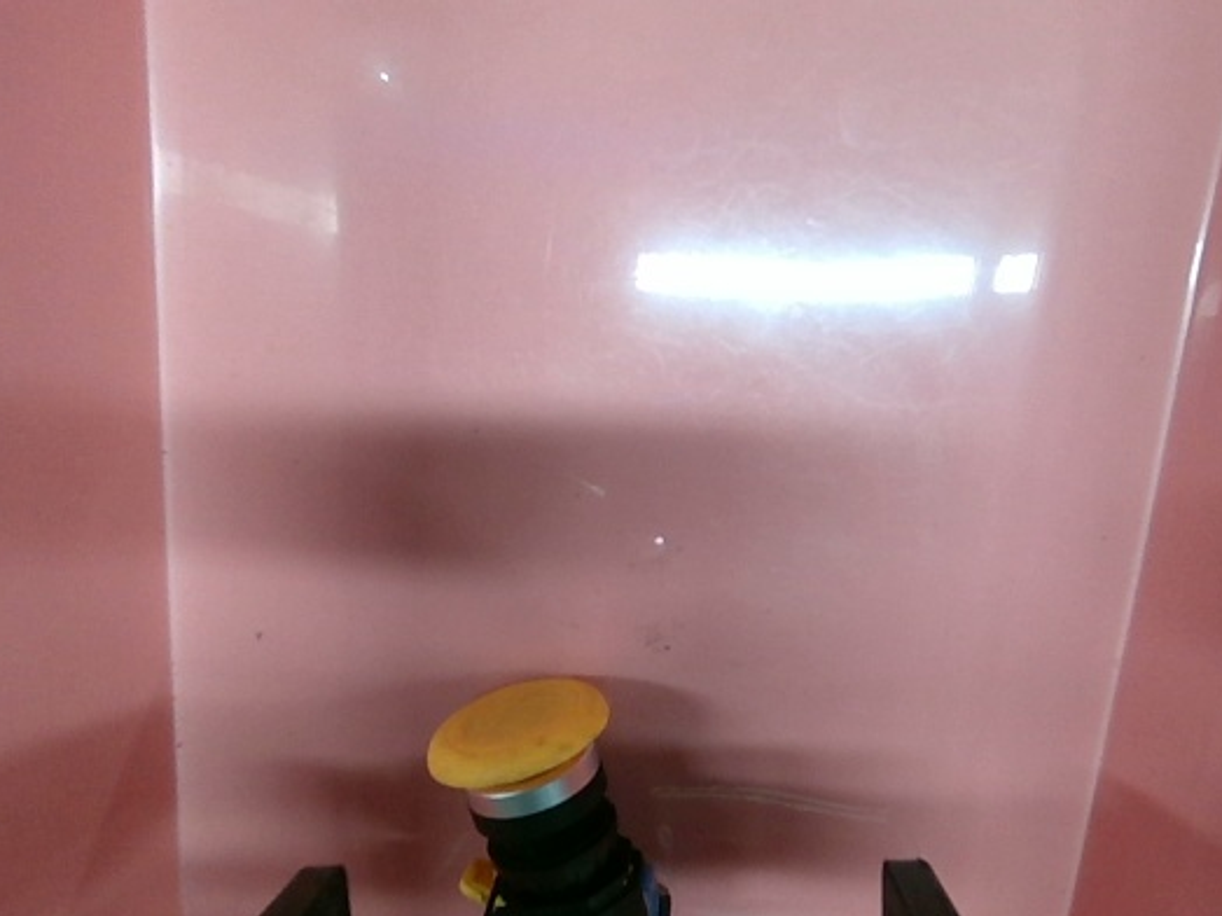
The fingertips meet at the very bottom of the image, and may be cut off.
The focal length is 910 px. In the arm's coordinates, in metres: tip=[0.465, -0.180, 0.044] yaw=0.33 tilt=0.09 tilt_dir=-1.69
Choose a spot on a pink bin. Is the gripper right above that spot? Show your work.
Pink bin: pixel (43, 468)
Where the gripper would land: (639, 773)
Error right in the picture ≈ -0.109 m
Error up in the picture ≈ 0.076 m
Picture right, in the arm's axes = (cos(yaw), sin(yaw)) = (cos(0.33), sin(0.33)) = (0.946, 0.324)
Picture up, in the arm's axes = (-sin(yaw), cos(yaw)) = (-0.324, 0.946)
Move = error right * picture right + error up * picture up = -0.109 * (0.946, 0.324) + 0.076 * (-0.324, 0.946) = (-0.128, 0.037) m
New position = tip + move = (0.465, -0.180) + (-0.128, 0.037) = (0.337, -0.143) m
Length of the move = sqrt((-0.128)^2 + 0.037^2) = 0.133 m
Lined up (within 0.02 m)? 0.133 >= 0.02, so no
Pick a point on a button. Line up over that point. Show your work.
Button: pixel (552, 872)
Where the gripper would land: (639, 773)
Error right in the picture ≈ -0.017 m
Error up in the picture ≈ -0.011 m
Picture right, in the arm's axes = (cos(yaw), sin(yaw)) = (cos(0.33), sin(0.33)) = (0.946, 0.324)
Picture up, in the arm's axes = (-sin(yaw), cos(yaw)) = (-0.324, 0.946)
Move = error right * picture right + error up * picture up = -0.017 * (0.946, 0.324) + (-0.011) * (-0.324, 0.946) = (-0.013, -0.016) m
New position = tip + move = (0.465, -0.180) + (-0.013, -0.016) = (0.452, -0.196) m
Length of the move = sqrt((-0.013)^2 + (-0.016)^2) = 0.021 m
Lined up already (within 0.02 m)? 0.021 >= 0.02, so no
